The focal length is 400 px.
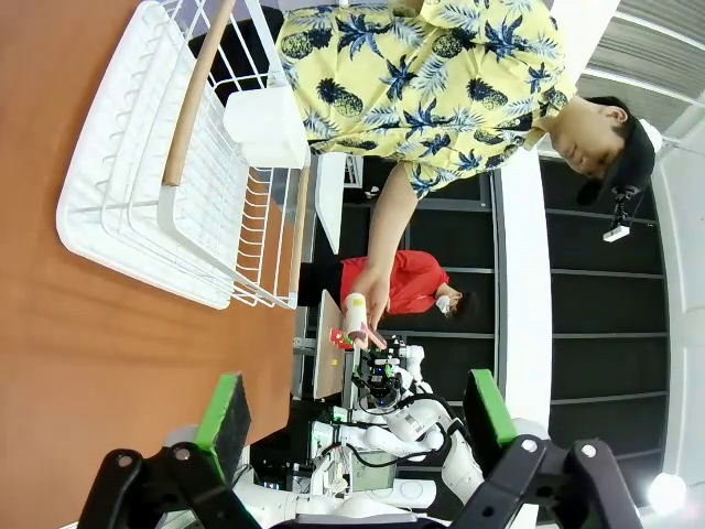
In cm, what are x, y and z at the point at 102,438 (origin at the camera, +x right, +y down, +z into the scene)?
(-26.5, 17.8, 34.1)

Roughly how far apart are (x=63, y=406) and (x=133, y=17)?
16.53 inches

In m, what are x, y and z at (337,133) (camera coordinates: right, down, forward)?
(-0.030, -0.278, 0.782)

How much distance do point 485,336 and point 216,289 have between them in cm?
295.0

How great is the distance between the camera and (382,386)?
116.5 cm

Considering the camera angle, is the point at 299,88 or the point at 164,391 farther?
the point at 299,88

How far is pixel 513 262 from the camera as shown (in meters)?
3.20

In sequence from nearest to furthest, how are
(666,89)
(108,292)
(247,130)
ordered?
(108,292) < (247,130) < (666,89)

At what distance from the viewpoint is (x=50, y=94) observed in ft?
0.83

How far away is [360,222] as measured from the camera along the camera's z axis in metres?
3.60

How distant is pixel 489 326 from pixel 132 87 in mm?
3265

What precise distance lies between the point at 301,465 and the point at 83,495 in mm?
1497

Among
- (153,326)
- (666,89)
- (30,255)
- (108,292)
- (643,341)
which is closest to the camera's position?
(30,255)

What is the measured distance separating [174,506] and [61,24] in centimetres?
38.7

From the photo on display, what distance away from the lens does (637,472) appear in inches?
103.93

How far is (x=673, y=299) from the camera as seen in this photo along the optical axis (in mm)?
2880

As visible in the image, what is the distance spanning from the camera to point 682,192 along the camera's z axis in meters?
2.76

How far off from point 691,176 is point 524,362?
2.34 metres

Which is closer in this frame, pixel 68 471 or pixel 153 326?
pixel 68 471

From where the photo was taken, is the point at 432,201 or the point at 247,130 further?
the point at 432,201

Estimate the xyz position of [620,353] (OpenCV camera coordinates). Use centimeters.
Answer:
(239.2, 73.7, 294.8)

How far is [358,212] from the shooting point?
3.63 m

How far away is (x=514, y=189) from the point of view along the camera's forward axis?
3357mm
